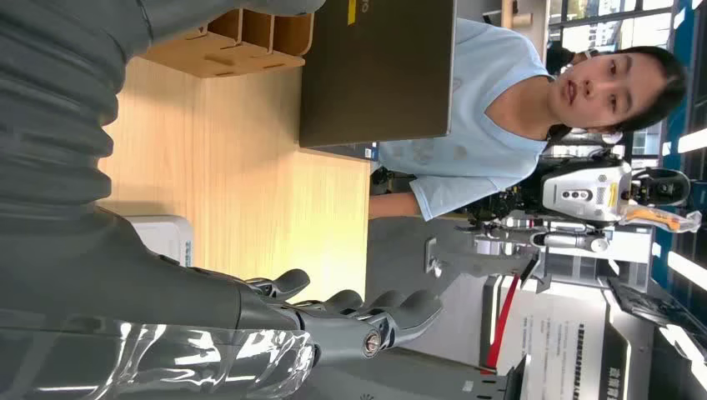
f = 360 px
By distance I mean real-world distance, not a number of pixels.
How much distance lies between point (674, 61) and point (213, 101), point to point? Approximately 741 mm
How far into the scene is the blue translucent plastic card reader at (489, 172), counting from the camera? Can't see any blue translucent plastic card reader
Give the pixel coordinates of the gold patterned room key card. No gold patterned room key card in this image
